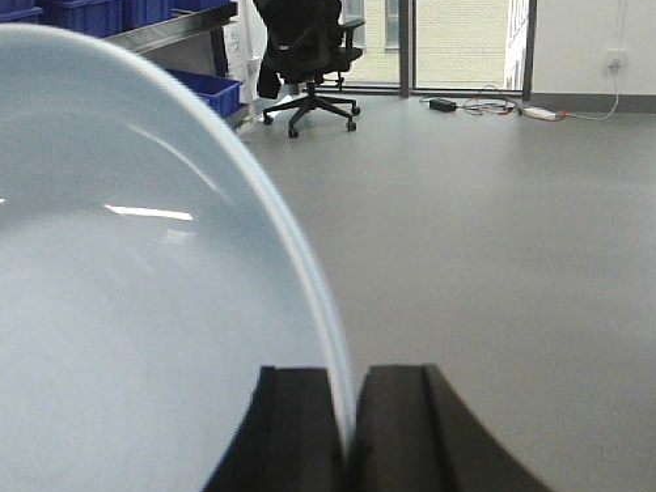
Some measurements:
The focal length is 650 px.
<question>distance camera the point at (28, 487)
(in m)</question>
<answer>about 0.193 metres</answer>
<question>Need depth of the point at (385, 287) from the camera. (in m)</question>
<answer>about 2.128 metres</answer>
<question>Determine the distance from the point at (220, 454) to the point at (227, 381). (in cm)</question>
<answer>about 2.4 centimetres</answer>
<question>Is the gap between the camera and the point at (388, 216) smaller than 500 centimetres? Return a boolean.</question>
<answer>true</answer>
